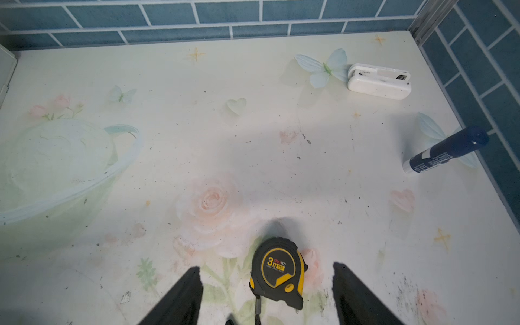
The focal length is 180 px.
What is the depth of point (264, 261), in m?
0.207
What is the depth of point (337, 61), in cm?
36.8
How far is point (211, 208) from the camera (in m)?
0.258
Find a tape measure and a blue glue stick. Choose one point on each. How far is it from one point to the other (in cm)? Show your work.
Tape measure: at (279, 266), depth ≈ 20.6 cm
Blue glue stick: at (470, 139), depth ≈ 20.7 cm
Difference across the image ≈ 25.6 cm
Depth difference = 20.7 - 20.6 = 0.1 cm
Distance = √(difference across the image² + depth difference²) = √(25.6² + 0.1²) = 25.6 cm
